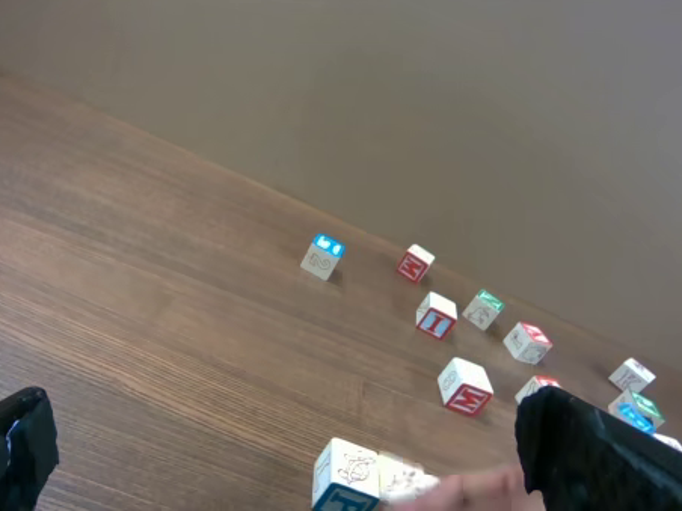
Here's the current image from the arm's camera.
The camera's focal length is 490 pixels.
Width-wise, the cube located at x=463, y=380 comes in at 44 millimeters.
